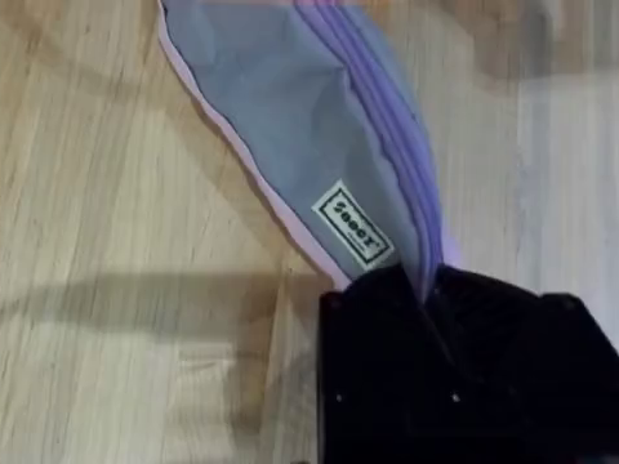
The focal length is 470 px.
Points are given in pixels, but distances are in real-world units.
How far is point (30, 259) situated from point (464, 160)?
0.248m

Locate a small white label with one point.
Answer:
(352, 224)

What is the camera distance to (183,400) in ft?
0.768

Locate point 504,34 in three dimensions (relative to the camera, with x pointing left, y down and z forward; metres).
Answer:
(-0.129, -0.131, 0.313)

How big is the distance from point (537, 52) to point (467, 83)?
0.193 ft

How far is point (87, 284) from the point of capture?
0.236 metres

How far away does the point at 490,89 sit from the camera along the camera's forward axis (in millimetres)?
303

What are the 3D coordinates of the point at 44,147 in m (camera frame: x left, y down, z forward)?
(0.138, -0.044, 0.245)

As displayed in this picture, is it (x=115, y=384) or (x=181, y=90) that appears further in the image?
(x=181, y=90)

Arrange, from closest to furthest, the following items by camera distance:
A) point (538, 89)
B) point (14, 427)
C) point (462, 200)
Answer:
1. point (14, 427)
2. point (462, 200)
3. point (538, 89)

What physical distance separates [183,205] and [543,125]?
232 millimetres

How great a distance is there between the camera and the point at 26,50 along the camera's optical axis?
25.3cm

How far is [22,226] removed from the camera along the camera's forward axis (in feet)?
0.773

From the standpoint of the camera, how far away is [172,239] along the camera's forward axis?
24.8 cm

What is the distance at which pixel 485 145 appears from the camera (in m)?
0.294

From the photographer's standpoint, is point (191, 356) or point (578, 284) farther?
point (578, 284)

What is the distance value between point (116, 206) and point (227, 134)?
0.229 ft

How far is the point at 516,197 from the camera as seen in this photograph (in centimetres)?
29.1
